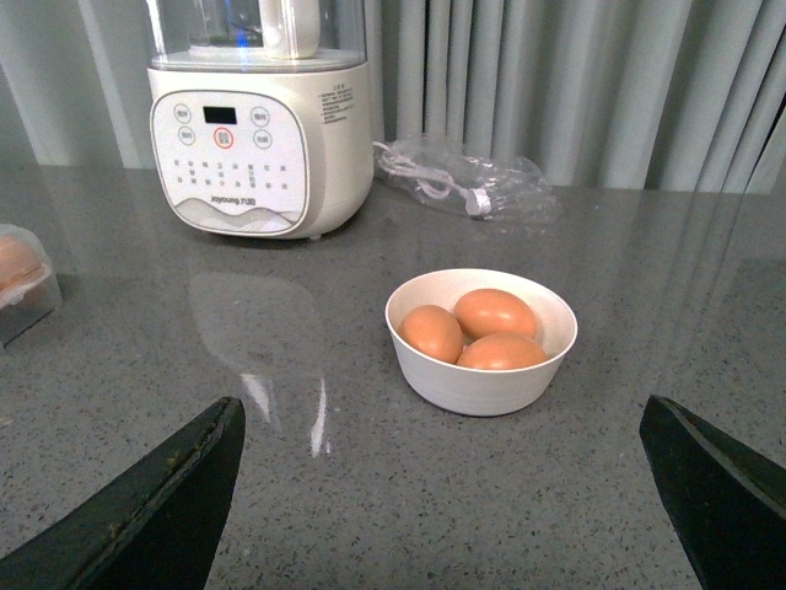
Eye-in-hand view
Q: how far is the bowl at (473, 392) in front of gripper along the direction its pointing
Answer in cm. Return JSON.
A: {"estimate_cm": 13.7}
Q: How far left/right must the TCP travel to sit in line with the bowl at (473, 392) in cm? Return JSON. Use signs: + is right.
A: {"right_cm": 3.6}
Q: Find: distance between gripper tips and the egg at (430, 328). Answer in cm. Return JSON.
A: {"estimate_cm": 20.3}
